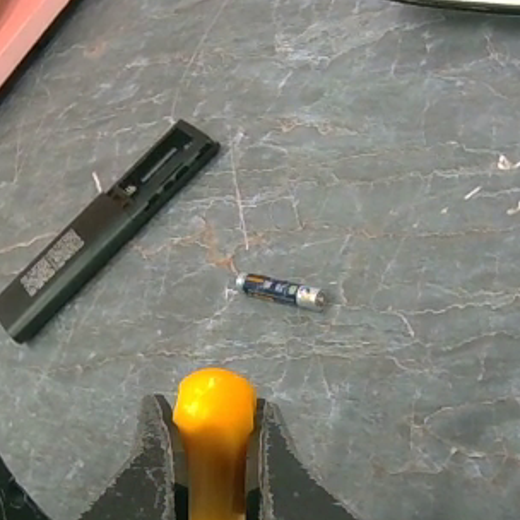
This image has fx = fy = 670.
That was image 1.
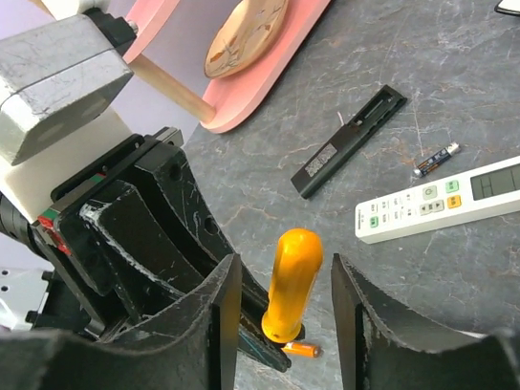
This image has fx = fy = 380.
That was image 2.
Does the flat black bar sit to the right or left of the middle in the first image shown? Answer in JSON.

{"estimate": "left"}

